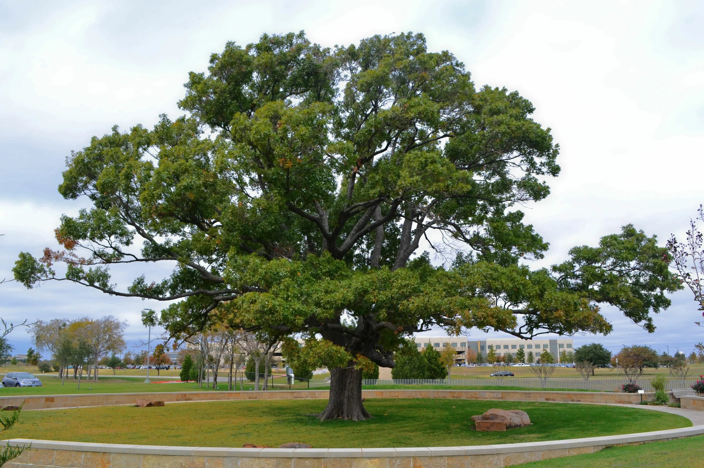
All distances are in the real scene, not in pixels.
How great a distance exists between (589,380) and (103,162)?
28061 millimetres

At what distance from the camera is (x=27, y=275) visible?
51.7 ft

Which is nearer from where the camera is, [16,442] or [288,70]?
[16,442]

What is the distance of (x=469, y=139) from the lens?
1662 centimetres

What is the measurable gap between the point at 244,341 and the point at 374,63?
2645 cm

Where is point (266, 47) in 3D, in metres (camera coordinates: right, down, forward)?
(-2.96, -6.48, 18.16)

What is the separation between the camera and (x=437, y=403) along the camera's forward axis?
22641mm

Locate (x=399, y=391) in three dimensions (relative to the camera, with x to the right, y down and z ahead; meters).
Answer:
(2.41, 8.09, 26.80)

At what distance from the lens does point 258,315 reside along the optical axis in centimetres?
1313

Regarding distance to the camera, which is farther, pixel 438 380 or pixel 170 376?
pixel 170 376

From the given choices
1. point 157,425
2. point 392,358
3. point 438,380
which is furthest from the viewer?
point 438,380

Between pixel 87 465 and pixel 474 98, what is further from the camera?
pixel 474 98

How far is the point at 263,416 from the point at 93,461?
8993mm

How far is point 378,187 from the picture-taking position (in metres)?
15.8

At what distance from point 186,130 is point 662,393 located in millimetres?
20734

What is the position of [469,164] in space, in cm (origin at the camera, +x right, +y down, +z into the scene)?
(402, -237, 1788)

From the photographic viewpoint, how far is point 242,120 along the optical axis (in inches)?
587

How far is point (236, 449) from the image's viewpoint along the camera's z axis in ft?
30.2

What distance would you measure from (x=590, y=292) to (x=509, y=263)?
2545 mm

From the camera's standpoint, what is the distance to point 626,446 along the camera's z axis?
1016cm

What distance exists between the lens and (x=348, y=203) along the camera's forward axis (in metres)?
17.5

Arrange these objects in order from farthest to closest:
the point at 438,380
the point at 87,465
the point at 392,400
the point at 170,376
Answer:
the point at 170,376
the point at 438,380
the point at 392,400
the point at 87,465

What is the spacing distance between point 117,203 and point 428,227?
10364 millimetres
